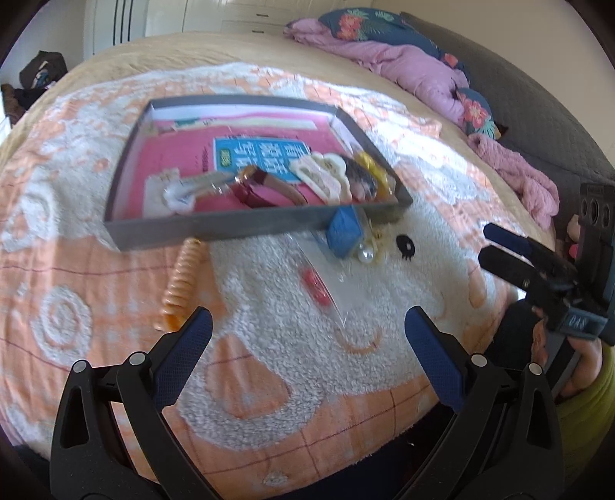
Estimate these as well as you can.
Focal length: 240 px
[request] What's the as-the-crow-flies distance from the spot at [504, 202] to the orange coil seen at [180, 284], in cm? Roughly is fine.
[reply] 71 centimeters.
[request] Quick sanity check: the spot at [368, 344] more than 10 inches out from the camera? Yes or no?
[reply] No.
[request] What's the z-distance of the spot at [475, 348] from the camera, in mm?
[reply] 202 millimeters.
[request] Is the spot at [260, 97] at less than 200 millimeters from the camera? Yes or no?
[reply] No.
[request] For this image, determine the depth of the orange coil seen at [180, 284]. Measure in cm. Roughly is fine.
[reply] 14 centimeters.
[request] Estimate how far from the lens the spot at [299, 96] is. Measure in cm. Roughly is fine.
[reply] 40 centimeters.
